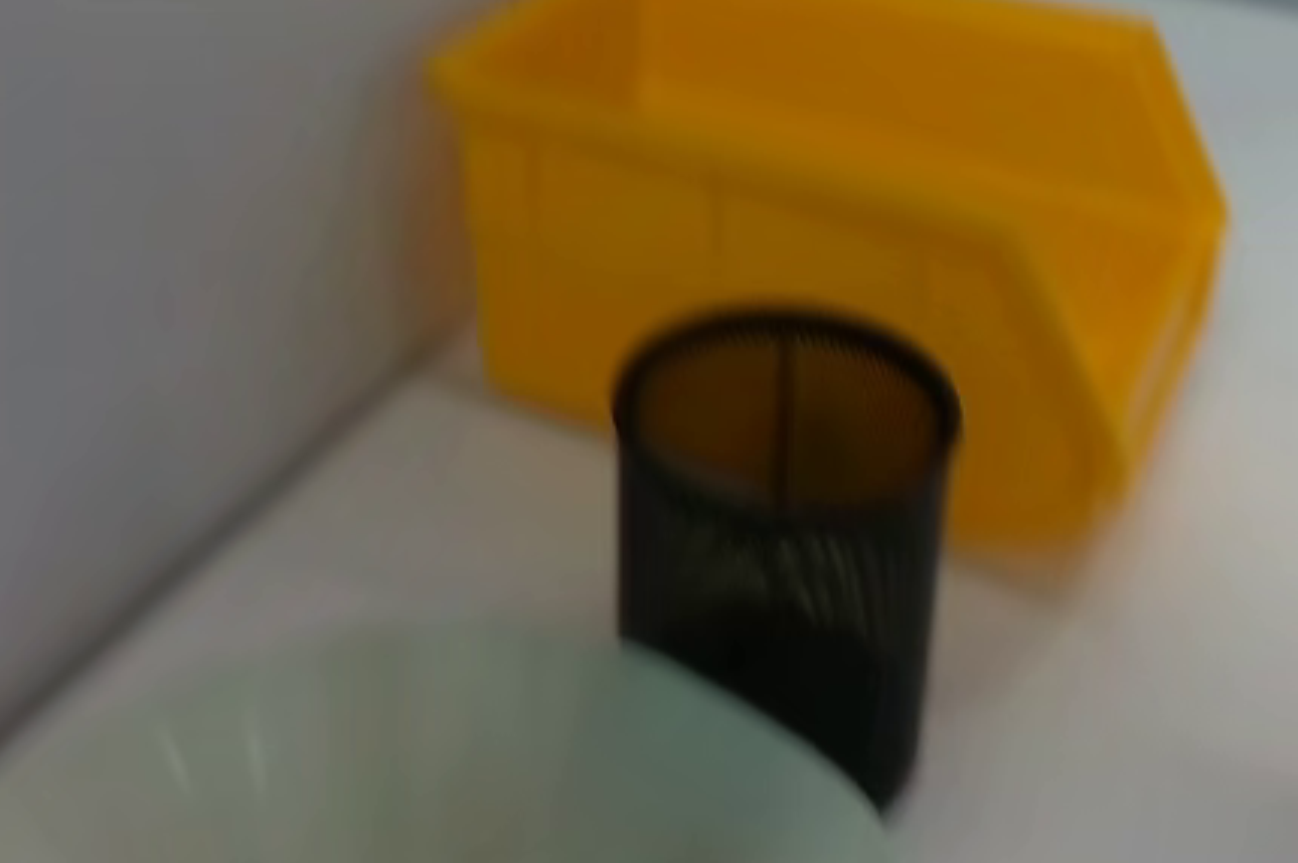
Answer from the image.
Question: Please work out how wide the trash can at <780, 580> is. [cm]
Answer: 7 cm

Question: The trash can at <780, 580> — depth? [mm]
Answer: 411 mm

